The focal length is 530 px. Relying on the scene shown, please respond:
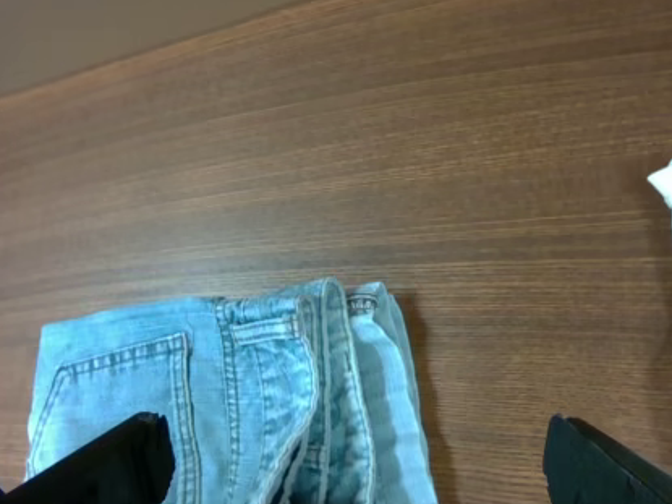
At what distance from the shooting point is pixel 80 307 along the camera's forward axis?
1.427 feet

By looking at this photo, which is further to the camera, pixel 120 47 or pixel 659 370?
pixel 120 47

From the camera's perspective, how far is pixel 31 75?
55.3 centimetres

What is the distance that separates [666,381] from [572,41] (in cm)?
20.7

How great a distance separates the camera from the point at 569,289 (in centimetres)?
27.5

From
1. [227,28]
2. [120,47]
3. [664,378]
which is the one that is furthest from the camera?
[120,47]

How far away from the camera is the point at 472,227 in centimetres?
30.9

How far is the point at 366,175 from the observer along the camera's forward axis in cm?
35.3

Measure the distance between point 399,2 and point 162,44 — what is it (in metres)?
0.234

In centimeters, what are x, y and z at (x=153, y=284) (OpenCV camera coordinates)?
(-13.9, 2.5, 40.7)

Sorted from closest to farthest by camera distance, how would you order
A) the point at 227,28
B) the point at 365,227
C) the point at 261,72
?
the point at 365,227, the point at 261,72, the point at 227,28

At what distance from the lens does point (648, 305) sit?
0.256 meters

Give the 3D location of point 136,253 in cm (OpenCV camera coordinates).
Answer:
(-15.8, 0.1, 42.5)

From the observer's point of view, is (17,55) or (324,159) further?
(17,55)

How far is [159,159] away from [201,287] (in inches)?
5.16

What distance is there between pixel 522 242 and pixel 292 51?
243mm

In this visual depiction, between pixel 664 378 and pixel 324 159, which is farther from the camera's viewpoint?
pixel 324 159

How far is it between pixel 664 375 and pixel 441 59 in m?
0.237

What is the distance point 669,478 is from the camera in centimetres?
6.6

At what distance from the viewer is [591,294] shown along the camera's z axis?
0.885 ft

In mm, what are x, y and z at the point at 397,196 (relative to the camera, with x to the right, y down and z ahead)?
(40, -35, 337)

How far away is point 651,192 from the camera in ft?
0.890

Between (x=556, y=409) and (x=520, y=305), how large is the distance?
0.184 feet
